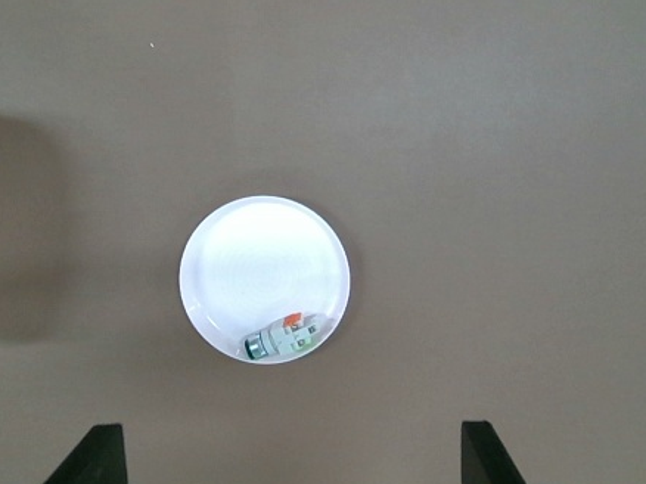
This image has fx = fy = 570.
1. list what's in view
white plate, small cylindrical item with orange marking, brownish-grey surface, two dark gripper fingers
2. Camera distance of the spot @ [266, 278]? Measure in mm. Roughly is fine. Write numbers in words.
Six hundred thirty-three millimetres.
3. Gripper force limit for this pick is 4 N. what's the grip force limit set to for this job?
4 N
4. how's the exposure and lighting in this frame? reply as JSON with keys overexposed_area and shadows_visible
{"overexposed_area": "middle of the plate", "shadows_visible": true}
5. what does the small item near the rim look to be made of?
It looks like mostly clear or pale plastic, with a shiny metallic-looking end.
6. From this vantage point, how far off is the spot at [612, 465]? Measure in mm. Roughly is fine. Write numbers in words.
Six hundred fifty-four millimetres.
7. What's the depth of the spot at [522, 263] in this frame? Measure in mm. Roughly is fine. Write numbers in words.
Six hundred twenty-six millimetres.
